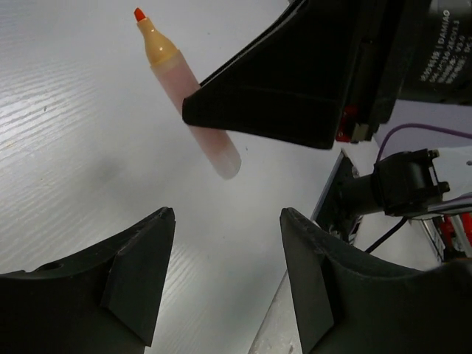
Is the separation between the pink-orange highlighter located at (169, 66) and the tool tip below 1.4 inches? (Y/N)
N
